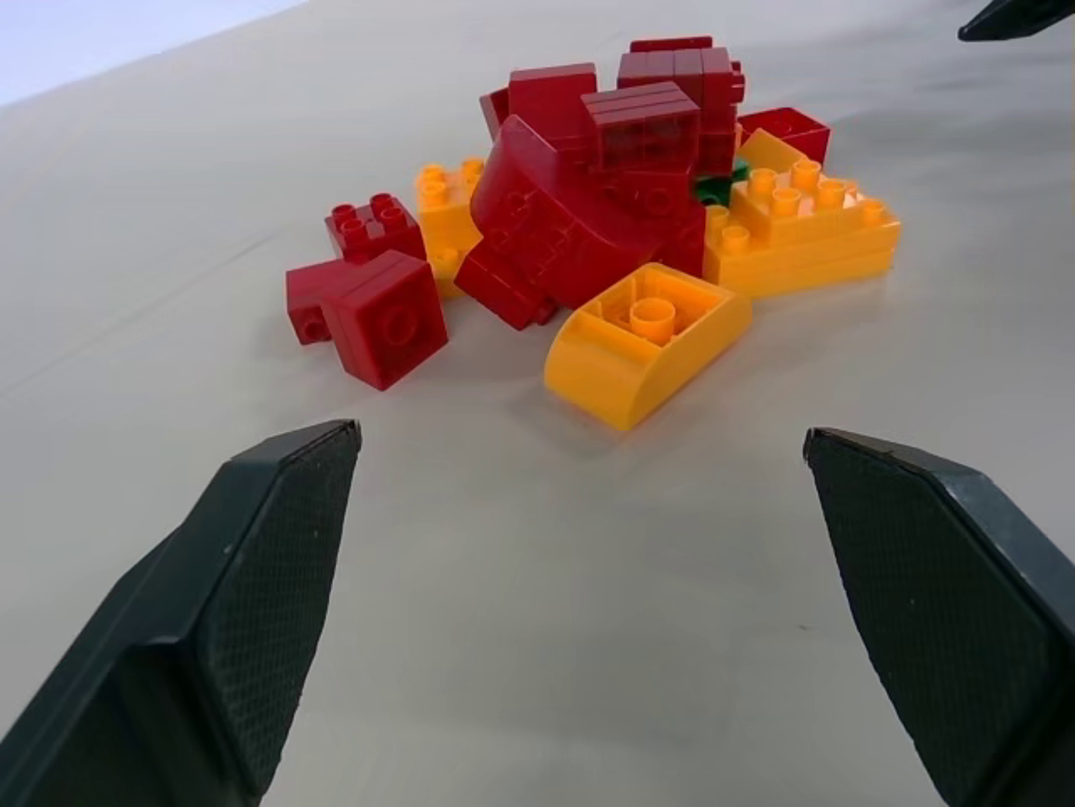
- What's your best estimate of how long the block at [647, 335] is? Answer in cm. Roughly is fine.
- 5 centimetres
- Let me know whether the block at [647, 335] exceeds 8 centimetres in width.
A: No
B: Yes
- A
- Report the depth value at the yellow brick at [449, 234].
A: 4 centimetres
B: 23 centimetres
C: 12 centimetres
D: 7 centimetres
- B
- The block at [647, 335] is how far from the camera?
A: 10 centimetres
B: 6 centimetres
C: 18 centimetres
- C
